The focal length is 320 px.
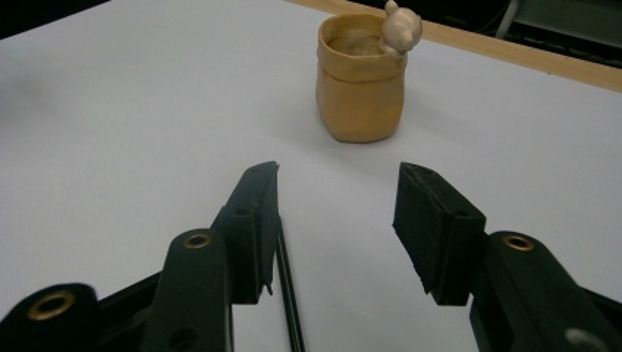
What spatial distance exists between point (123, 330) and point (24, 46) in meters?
0.516

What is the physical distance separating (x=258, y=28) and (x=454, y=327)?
40.3 cm

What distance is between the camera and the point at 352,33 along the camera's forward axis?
0.895 ft

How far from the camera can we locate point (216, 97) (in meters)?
0.324

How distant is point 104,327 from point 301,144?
22.2cm

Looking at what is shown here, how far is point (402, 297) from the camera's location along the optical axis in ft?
0.615

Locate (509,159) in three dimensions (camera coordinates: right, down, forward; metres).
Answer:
(0.162, -0.013, 0.257)

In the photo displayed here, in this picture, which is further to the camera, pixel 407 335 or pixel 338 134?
pixel 338 134

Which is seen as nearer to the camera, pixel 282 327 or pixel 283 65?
pixel 282 327

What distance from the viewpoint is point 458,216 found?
2.86 inches

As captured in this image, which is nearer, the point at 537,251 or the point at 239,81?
the point at 537,251

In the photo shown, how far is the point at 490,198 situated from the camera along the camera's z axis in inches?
9.15

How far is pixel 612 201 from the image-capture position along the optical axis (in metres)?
0.228

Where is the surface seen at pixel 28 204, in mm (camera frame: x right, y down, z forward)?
(-215, 22, 241)

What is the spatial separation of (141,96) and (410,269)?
306 mm

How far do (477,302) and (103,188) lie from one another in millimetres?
269

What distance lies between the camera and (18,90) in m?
0.343

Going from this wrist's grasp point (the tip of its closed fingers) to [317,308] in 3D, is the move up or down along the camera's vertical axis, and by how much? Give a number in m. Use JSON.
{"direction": "down", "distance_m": 0.071}

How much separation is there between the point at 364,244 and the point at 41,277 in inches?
8.21

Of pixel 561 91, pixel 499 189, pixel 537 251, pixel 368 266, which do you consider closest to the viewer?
pixel 537 251

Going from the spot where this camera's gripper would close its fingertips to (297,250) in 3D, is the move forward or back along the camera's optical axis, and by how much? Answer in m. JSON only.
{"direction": "forward", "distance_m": 0.097}

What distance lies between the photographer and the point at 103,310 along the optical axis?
0.204 feet

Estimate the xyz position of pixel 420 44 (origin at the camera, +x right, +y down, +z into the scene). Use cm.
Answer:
(13.3, -15.9, 38.5)

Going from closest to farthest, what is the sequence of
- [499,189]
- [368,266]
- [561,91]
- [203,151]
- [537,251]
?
[537,251], [368,266], [499,189], [203,151], [561,91]

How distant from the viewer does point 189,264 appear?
0.207 ft

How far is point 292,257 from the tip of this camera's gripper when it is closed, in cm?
10.6

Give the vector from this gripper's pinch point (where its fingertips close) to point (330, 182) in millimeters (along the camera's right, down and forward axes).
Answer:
(7, -1, 134)
